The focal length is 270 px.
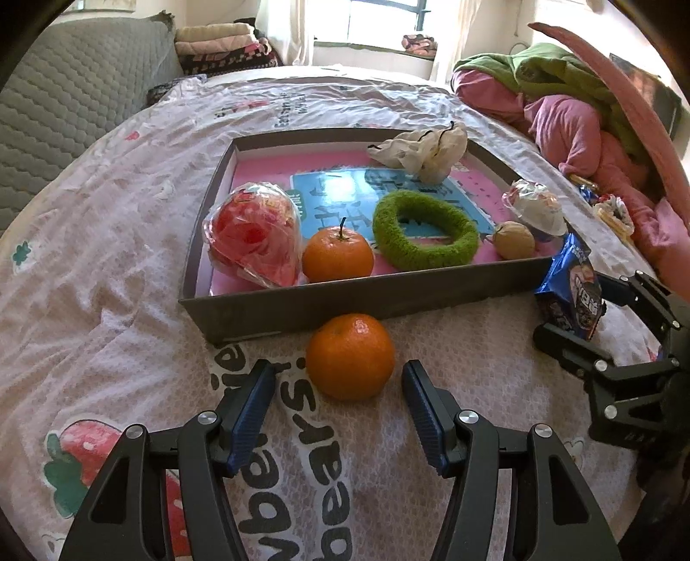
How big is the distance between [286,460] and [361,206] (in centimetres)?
18.5

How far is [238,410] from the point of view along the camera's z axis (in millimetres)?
79

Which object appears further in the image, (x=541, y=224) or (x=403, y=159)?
(x=403, y=159)

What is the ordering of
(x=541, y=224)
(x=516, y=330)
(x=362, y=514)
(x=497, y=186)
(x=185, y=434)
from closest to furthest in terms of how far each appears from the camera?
1. (x=185, y=434)
2. (x=362, y=514)
3. (x=516, y=330)
4. (x=541, y=224)
5. (x=497, y=186)

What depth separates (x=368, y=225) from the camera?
0.632 feet

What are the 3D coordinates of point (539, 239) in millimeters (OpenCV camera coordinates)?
(164, -47, 173)

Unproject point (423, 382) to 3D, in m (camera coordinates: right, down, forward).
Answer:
(0.032, 0.034, 0.097)

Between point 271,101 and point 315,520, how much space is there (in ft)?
2.02

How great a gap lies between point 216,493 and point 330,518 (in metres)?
0.06

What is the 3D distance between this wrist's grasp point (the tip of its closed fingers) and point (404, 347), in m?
0.03

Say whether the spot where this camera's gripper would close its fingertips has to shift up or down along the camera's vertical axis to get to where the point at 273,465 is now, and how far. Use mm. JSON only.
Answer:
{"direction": "down", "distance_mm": 37}

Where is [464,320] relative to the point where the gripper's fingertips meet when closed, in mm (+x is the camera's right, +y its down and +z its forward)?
(73, -20, 14)

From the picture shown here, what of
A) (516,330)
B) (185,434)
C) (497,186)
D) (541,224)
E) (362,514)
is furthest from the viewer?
(497,186)

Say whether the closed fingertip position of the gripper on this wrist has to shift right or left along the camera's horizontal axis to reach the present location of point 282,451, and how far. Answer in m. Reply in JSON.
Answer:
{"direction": "left", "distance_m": 0.025}

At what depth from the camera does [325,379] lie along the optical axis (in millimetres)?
105

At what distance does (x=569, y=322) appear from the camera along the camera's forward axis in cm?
11.9

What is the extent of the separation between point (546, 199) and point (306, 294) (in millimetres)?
200

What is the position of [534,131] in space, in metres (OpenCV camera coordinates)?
(0.563, -0.477, 0.506)

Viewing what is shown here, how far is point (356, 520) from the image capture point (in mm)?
81

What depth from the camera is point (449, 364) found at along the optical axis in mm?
127

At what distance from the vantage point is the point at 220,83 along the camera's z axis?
24.05 inches

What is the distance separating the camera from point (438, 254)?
147 millimetres

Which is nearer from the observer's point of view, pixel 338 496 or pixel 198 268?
pixel 338 496

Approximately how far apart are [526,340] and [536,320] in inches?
0.87

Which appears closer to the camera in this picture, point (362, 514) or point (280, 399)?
point (362, 514)

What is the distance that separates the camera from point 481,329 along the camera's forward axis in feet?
0.46

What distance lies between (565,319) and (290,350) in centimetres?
16.5
